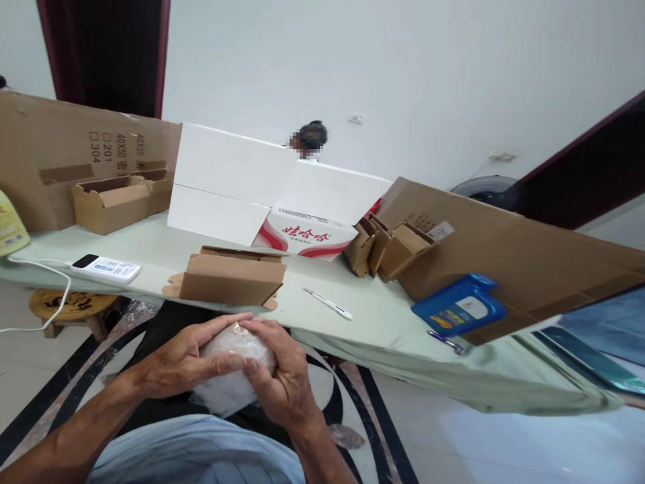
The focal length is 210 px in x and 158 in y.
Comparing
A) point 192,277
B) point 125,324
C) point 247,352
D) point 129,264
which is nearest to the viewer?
point 247,352

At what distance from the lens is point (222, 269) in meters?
0.38

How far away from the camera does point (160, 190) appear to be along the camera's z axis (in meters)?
0.65

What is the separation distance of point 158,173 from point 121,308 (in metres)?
0.80

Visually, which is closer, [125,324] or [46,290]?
[46,290]

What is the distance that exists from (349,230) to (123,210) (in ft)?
2.58

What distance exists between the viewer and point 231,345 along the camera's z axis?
214 mm

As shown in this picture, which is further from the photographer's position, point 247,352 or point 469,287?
point 469,287

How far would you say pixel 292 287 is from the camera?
0.68 metres

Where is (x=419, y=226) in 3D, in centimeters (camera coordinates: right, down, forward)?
(34.3, -7.8, 106.0)

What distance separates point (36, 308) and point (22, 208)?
429 mm

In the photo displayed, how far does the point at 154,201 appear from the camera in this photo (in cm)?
64.2

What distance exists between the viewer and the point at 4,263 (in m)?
0.28

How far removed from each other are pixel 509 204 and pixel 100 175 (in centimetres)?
280.1

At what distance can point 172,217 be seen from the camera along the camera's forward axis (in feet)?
2.09

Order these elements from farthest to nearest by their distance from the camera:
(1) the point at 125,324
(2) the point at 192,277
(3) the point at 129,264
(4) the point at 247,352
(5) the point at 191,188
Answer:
(1) the point at 125,324, (5) the point at 191,188, (3) the point at 129,264, (2) the point at 192,277, (4) the point at 247,352

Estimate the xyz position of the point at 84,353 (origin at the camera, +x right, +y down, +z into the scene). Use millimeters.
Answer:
(-821, 553, 498)

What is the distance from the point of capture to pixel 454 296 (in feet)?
2.67

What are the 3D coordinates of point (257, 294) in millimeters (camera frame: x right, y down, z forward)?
(-142, 164, 479)

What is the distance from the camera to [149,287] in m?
0.51

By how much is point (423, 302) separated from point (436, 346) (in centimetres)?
17.4

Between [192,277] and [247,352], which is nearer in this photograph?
[247,352]

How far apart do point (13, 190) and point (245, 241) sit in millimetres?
671
